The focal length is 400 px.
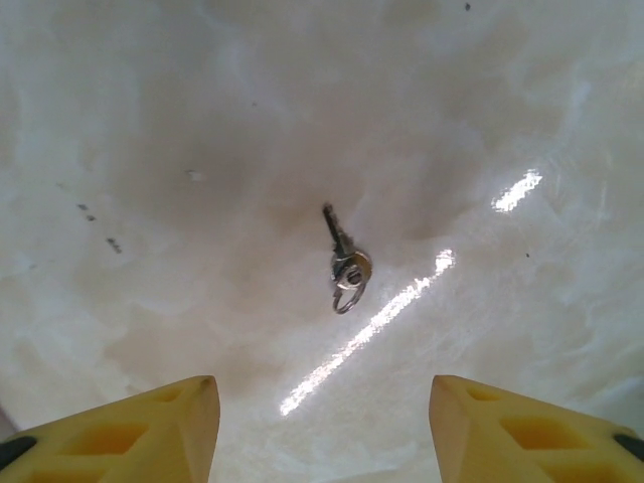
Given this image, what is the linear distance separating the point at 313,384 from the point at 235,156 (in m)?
0.089

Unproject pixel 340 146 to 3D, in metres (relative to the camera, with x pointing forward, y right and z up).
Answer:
(0.122, 0.006, 0.031)

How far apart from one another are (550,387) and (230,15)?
166 mm

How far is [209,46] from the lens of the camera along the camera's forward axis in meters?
0.115

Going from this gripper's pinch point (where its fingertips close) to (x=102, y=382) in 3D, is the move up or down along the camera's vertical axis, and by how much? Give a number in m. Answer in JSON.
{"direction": "down", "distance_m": 0.020}

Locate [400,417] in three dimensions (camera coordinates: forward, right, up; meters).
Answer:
(0.154, 0.031, -0.067)

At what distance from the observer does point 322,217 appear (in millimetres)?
130

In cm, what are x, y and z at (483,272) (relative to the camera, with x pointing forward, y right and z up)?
(13.2, 5.4, -0.9)

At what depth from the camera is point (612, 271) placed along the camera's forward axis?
13.0 centimetres

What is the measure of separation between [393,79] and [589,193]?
7.0 cm

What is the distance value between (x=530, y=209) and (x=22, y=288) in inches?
7.12

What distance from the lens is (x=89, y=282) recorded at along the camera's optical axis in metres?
0.143

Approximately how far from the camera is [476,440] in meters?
0.069

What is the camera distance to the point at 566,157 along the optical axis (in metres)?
0.119

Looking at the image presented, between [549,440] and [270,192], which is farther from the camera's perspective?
[270,192]

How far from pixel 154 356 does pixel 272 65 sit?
0.114 m

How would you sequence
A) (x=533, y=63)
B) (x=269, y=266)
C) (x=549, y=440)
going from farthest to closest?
(x=269, y=266)
(x=533, y=63)
(x=549, y=440)

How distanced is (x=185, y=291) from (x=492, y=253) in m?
0.107

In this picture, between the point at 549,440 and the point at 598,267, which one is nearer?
the point at 549,440

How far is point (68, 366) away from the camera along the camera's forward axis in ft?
0.512

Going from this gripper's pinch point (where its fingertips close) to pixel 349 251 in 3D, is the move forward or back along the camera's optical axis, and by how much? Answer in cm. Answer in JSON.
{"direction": "forward", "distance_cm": 3.9}

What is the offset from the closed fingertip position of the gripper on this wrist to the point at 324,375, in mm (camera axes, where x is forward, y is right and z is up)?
(57, 0, -14)

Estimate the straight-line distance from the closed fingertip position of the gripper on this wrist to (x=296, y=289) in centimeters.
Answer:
5.1

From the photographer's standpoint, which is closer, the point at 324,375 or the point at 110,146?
the point at 110,146

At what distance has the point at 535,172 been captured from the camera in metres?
0.121

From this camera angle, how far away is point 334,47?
0.113 meters

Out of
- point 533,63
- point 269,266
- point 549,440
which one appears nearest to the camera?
point 549,440
